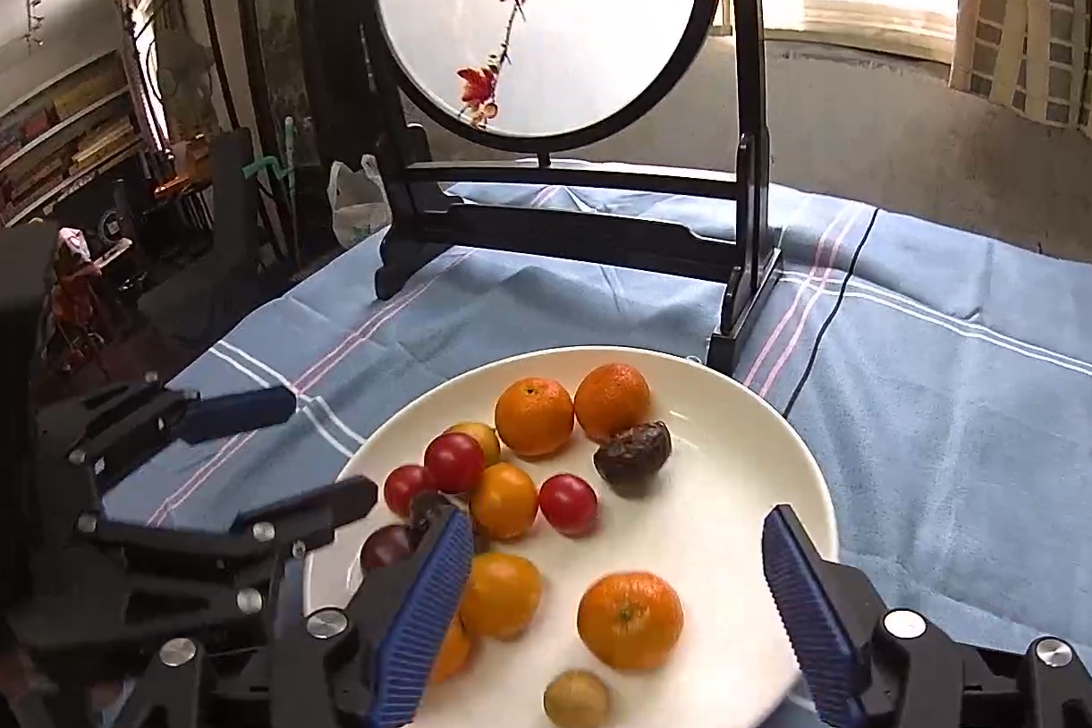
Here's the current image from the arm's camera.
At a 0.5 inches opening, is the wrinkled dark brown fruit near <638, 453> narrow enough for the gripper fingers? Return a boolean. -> false
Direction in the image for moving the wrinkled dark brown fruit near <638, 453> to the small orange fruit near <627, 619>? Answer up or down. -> down
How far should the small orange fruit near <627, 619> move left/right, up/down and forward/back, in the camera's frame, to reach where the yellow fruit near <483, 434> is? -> 3.0 inches to the left / 2.5 inches up / 3.4 inches forward
